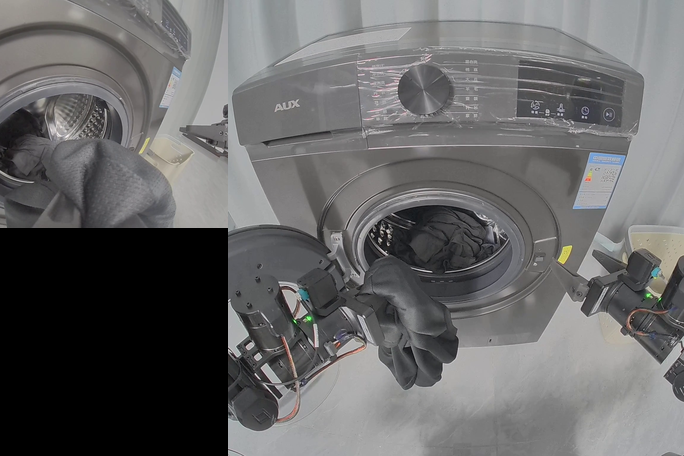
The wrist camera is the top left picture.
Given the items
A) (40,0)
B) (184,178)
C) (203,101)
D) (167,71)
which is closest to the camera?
(40,0)

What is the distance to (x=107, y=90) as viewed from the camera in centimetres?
22.1

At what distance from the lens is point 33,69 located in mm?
136

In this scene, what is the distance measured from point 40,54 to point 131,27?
14.0 cm

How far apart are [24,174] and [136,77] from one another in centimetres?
36.9

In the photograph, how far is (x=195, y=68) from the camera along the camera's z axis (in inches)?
57.93

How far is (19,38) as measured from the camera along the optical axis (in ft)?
0.348

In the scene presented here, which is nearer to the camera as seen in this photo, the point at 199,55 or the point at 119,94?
the point at 119,94

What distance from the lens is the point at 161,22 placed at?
218 millimetres

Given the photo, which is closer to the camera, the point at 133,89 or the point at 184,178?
the point at 133,89

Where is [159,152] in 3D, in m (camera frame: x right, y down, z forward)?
(0.354, 0.293, 1.034)

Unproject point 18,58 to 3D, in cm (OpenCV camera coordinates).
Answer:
(-10.4, -6.1, 11.7)

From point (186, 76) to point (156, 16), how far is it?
1408 millimetres

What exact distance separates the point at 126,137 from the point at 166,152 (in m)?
0.803

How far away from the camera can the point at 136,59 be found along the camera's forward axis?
228 millimetres

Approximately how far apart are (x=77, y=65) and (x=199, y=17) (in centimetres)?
167.5

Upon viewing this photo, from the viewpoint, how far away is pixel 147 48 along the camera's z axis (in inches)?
9.08

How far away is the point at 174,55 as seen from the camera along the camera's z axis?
300mm

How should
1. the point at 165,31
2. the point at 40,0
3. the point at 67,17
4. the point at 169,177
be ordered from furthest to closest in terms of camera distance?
the point at 169,177, the point at 165,31, the point at 67,17, the point at 40,0

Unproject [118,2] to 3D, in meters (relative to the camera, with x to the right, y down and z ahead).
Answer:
(0.013, -0.149, 0.149)

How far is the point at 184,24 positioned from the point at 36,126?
0.552 meters

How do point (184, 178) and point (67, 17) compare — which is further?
point (184, 178)

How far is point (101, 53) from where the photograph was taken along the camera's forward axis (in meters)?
0.183
